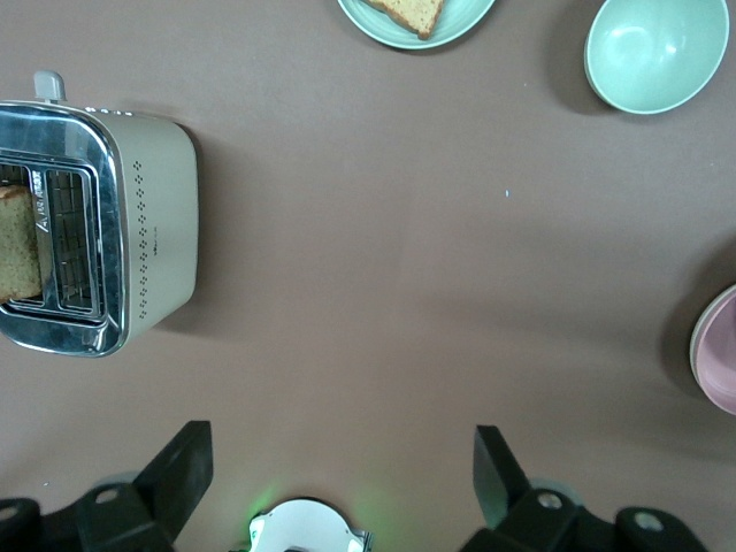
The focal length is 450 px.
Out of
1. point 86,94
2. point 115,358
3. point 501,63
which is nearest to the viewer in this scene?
point 501,63

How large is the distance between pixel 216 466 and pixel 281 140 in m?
0.512

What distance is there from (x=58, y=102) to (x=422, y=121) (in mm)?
392

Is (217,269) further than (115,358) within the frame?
No

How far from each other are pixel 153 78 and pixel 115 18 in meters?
0.077

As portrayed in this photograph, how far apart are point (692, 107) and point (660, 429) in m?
0.427

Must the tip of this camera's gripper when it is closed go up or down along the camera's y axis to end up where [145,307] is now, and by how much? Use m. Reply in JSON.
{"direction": "up", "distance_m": 0.033}

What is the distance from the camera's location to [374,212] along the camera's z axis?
0.573m

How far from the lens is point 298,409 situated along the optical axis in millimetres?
664

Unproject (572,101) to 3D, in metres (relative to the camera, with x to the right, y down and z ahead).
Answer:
(0.234, -0.209, 0.516)

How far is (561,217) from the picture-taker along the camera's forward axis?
0.555m

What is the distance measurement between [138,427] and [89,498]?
2.265 feet

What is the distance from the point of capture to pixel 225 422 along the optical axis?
2.238 ft

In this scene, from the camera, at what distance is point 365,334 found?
2.038ft

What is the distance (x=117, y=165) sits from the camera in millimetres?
413

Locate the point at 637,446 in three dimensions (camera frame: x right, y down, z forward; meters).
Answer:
(0.382, 0.238, 0.635)

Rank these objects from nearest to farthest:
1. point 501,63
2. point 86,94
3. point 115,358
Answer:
point 501,63
point 86,94
point 115,358

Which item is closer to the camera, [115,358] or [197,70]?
[197,70]

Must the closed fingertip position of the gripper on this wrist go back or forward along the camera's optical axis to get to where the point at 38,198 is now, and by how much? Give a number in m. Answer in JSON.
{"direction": "forward", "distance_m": 0.262}

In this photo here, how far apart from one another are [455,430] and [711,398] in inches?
12.92

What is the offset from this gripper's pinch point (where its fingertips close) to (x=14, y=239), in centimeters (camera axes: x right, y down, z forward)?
(-33.5, -10.2, 26.2)

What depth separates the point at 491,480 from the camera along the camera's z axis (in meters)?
0.126

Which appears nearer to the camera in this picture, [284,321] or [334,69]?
[334,69]

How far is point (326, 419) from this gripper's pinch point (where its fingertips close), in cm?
52.4

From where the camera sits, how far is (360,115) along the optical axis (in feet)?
1.777

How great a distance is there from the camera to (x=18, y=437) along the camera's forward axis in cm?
72.3

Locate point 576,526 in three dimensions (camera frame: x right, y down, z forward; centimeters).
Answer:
(4.6, 5.4, 9.8)
